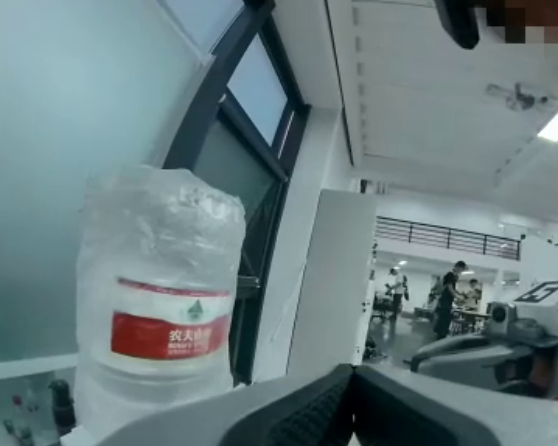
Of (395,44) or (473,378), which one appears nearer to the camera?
(473,378)

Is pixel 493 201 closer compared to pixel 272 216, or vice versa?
pixel 272 216

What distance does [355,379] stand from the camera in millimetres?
88

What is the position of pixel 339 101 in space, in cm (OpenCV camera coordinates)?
(45.5, -103.0, 184.7)

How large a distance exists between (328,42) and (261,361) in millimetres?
2206

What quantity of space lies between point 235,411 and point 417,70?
2.20 m

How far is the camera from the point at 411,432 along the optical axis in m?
0.05

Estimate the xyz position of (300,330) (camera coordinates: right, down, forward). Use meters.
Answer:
(0.120, 0.723, 1.496)

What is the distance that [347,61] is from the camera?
1.60m

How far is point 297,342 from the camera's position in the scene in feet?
4.86

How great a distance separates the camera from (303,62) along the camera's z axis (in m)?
1.56

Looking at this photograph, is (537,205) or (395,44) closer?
(395,44)

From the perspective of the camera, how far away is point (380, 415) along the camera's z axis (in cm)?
6.6

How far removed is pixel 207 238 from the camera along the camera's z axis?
0.35 m

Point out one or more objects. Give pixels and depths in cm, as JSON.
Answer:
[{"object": "red label", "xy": [160, 310], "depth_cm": 30.3}]

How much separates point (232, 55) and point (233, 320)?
159.9 cm

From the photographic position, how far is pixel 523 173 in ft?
5.64

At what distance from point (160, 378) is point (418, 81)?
2302mm
